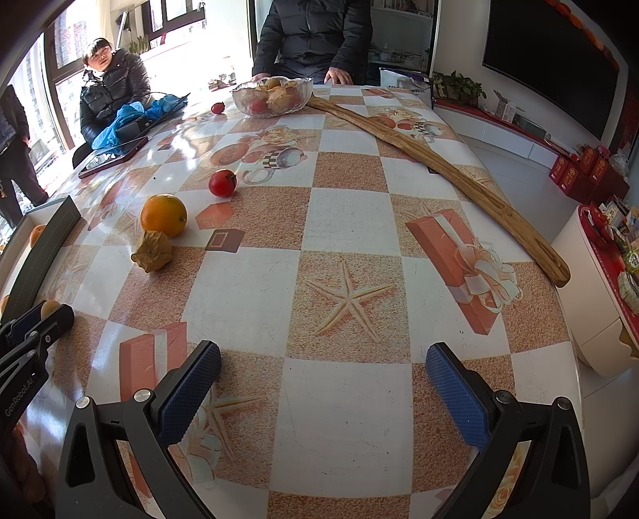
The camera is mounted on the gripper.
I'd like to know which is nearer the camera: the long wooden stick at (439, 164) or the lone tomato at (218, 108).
the long wooden stick
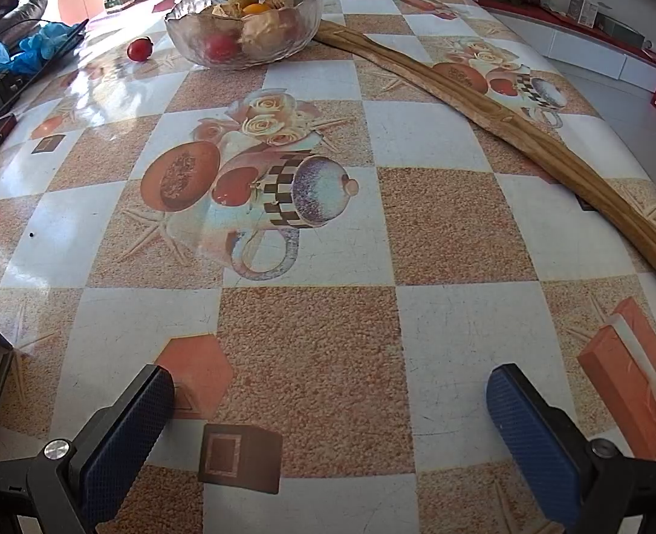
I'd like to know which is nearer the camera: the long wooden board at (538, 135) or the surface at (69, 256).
the surface at (69, 256)
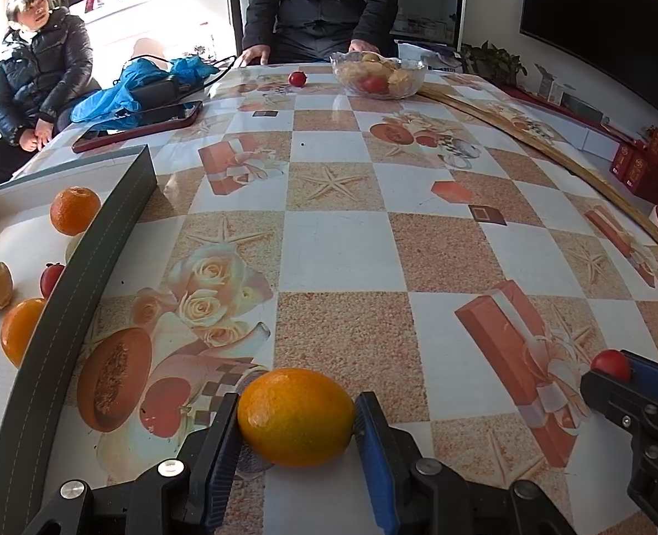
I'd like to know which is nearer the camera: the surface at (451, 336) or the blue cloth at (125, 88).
the surface at (451, 336)
